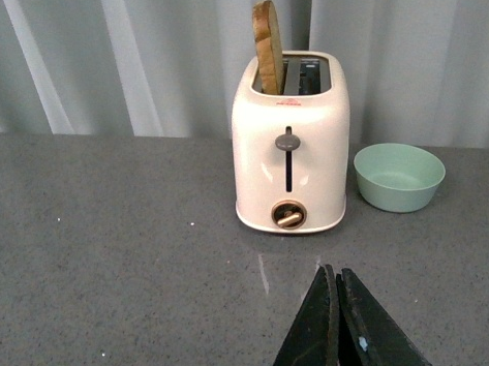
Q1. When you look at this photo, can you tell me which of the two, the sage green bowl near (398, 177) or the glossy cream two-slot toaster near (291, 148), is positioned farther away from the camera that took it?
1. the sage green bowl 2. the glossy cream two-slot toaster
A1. 1.

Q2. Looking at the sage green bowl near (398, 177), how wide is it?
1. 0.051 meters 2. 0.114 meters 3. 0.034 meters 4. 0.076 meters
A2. 2.

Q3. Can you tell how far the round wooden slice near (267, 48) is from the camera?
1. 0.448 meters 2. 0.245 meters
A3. 1.

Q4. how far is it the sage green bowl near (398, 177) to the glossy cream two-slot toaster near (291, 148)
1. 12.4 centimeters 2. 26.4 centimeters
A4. 2.

